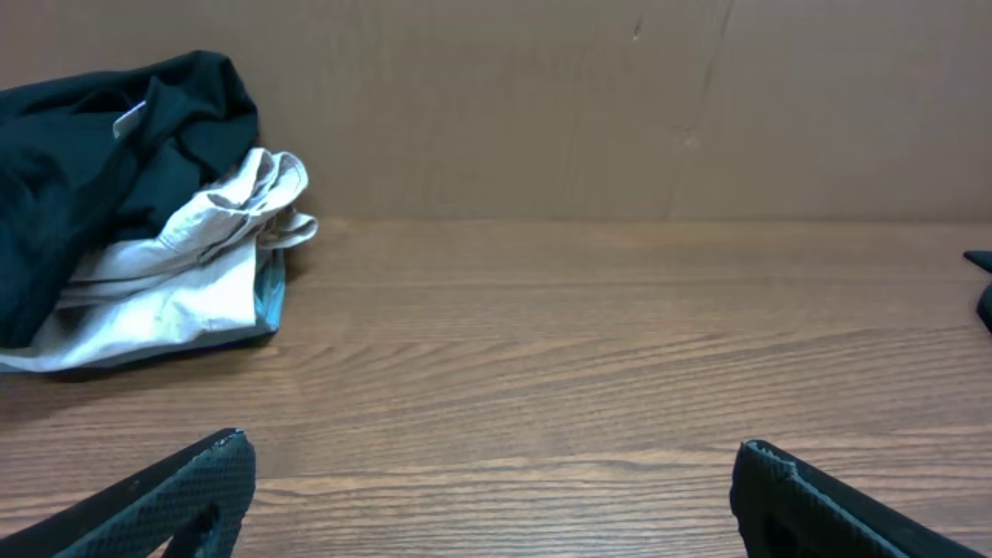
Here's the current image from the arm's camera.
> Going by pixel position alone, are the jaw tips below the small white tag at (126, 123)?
yes
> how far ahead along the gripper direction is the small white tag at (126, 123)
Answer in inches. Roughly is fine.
11 in
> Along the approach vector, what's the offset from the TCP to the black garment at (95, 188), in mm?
208 mm
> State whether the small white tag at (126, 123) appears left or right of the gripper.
left
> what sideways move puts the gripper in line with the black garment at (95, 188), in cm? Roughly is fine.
left 23 cm
